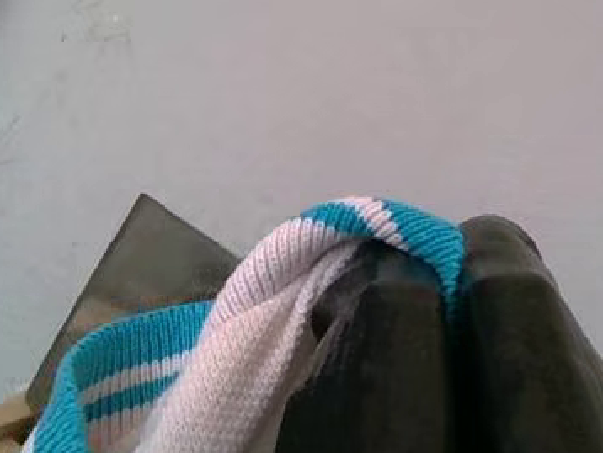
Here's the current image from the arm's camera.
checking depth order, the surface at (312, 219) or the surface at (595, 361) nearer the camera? The surface at (595, 361).
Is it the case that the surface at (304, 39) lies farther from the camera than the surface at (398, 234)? Yes.
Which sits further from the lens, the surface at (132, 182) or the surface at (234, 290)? The surface at (132, 182).
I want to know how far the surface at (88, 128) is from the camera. 616 millimeters.
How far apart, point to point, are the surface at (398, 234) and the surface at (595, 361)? 28 millimeters.
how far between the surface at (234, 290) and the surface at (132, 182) 527 millimeters.
